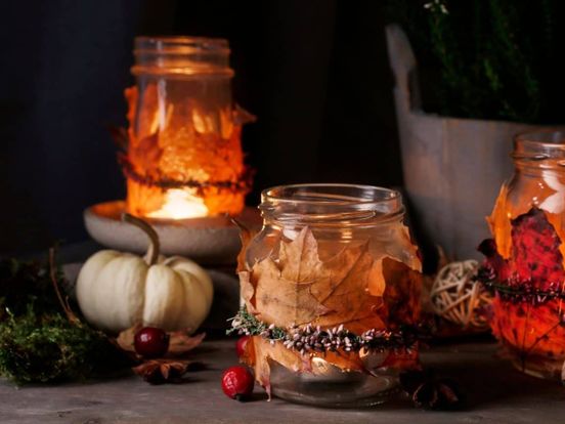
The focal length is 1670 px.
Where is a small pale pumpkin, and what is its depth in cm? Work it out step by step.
Location: (143, 289)
Opposite edges: (76, 283), (212, 294)
Size in the image = √((212 − 76)² + (294 − 283)²) = 136 px
Physical size ≈ 8.6 cm
Distance from the camera = focal length × physical size / size in the image = 1670 × 8.6 / 136 = 105.6 cm
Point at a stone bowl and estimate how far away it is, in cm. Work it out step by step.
Location: (172, 234)
Opposite edges: (84, 223), (258, 229)
Size in the image = √((258 − 84)² + (229 − 223)²) = 174 px
Physical size ≈ 11.5 cm
Distance from the camera = focal length × physical size / size in the image = 1670 × 11.5 / 174 = 110.4 cm
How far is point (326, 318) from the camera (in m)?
0.903
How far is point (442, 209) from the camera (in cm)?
117.6
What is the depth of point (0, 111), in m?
1.254
